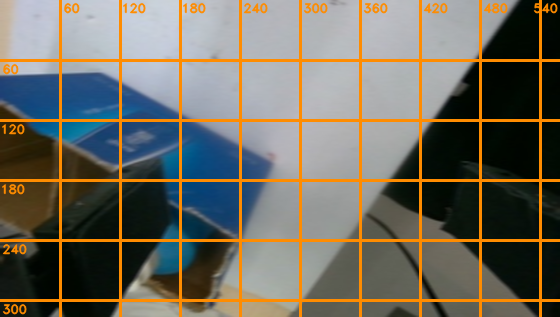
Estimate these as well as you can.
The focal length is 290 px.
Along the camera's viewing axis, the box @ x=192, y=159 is 11.0 inches out.
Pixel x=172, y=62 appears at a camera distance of 13.5 inches.
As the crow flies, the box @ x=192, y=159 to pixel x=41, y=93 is 5.5 inches.
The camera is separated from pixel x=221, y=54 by 13.1 inches.
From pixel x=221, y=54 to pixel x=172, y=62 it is 2.4 inches.
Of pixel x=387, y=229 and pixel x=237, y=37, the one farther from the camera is pixel x=387, y=229.
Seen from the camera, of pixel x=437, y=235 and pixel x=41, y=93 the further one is pixel x=437, y=235.
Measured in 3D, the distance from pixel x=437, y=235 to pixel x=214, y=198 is 44.3 inches.
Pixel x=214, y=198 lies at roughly 9.5 inches from the camera.
